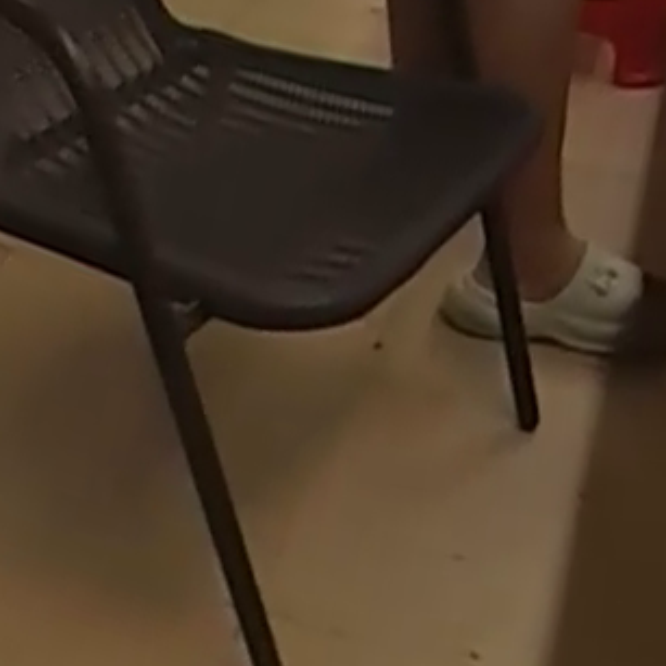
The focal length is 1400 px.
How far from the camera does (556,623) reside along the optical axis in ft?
6.040

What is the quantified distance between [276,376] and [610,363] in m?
0.413

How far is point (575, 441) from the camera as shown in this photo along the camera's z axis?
176.5 cm

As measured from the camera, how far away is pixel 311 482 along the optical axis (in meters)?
1.814

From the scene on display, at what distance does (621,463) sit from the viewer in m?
1.752

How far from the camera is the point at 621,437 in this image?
1737 millimetres

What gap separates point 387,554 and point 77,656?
2.063 ft

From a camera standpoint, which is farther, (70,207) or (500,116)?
(500,116)

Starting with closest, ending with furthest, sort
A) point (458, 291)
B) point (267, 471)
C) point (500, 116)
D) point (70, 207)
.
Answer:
point (70, 207)
point (500, 116)
point (458, 291)
point (267, 471)

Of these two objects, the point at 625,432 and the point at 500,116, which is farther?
the point at 625,432

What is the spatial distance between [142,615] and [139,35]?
557mm

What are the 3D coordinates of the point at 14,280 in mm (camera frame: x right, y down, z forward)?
(-427, -70, 1853)

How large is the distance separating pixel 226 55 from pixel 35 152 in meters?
0.269

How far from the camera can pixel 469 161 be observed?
4.176 feet

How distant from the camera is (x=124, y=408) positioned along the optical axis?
1.871 m

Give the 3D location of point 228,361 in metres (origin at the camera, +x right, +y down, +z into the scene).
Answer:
(-0.135, 0.037, 1.815)

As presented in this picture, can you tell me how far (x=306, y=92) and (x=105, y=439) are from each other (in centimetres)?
70.0

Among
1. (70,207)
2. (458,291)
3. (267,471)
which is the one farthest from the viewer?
(267,471)

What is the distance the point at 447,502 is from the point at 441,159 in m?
0.632

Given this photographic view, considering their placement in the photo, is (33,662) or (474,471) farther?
(474,471)

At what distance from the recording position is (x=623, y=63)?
2.389 metres

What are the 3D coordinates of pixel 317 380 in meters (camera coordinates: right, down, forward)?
(-0.020, 0.060, 1.769)

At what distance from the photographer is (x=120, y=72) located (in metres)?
1.353
